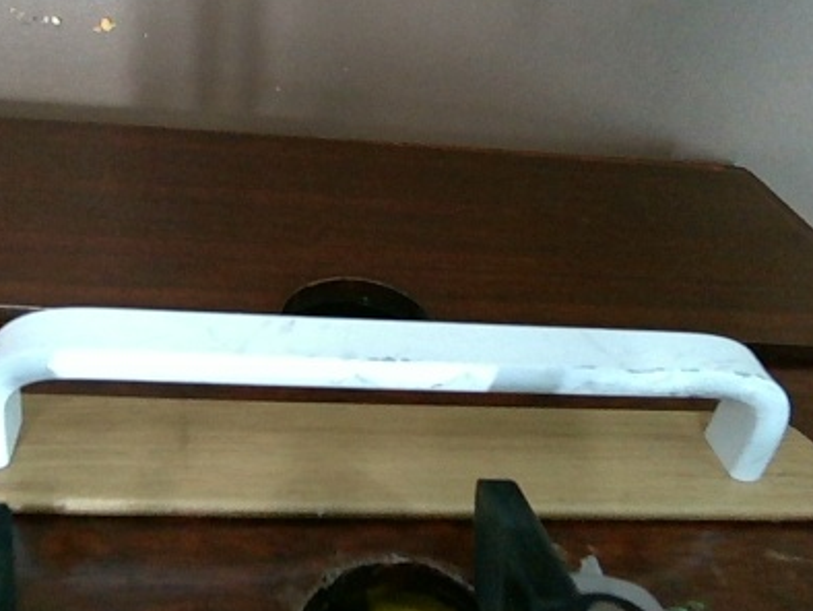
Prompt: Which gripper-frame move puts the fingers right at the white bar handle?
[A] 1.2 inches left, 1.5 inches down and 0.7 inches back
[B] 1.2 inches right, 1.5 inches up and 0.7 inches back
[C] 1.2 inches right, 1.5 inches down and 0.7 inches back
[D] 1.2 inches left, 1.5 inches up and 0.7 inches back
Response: D

